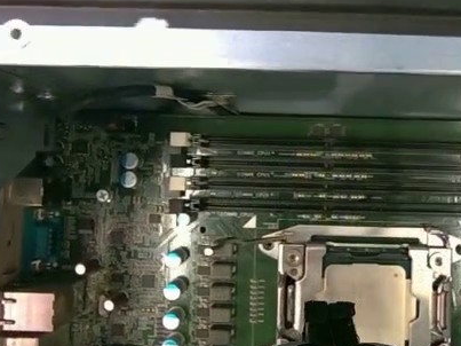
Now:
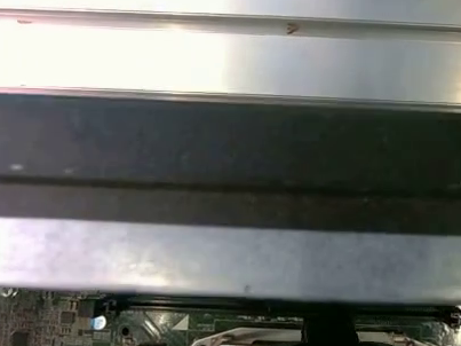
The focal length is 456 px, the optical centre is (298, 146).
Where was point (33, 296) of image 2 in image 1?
[125, 201]
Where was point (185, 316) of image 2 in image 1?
[253, 216]
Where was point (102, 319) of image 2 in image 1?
[185, 215]
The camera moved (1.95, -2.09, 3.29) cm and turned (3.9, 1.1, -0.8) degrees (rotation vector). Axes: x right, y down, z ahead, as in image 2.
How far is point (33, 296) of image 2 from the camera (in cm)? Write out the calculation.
Match in image 1: (125, 201)
Lens distortion: small
With the camera's turn undone = (125, 201) rotated by (-3.9, -1.1, 0.8) degrees = (112, 231)
Shift in x = 112 − 33 = 79 px
Pixels from centre = 112 − 298 = -186 px
Depth = (focal length × move right − pixels from centre × move ahead) / shift = (456 × 1.95 − (-186) × 3.29) / 79 = (889.2 − (-611.94)) / 79 = 1501.14 / 79 = 19.0 cm
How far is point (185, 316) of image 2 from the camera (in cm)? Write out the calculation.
Match in image 1: (253, 216)
Lens distortion: small
With the camera's turn undone = (253, 216) rotated by (-3.9, -1.1, 0.8) degrees = (242, 248)
Shift in y = 248 − 316 = -68 px
Pixels from centre = 248 − 146 = 102 px
Depth = (focal length × move down − pixels from centre × move ahead) / shift = (456 × (-2.09) − 102 × 3.29) / (-68) = (-953.04 − 335.58) / (-68) = -1288.62 / (-68) = 19.0 cm
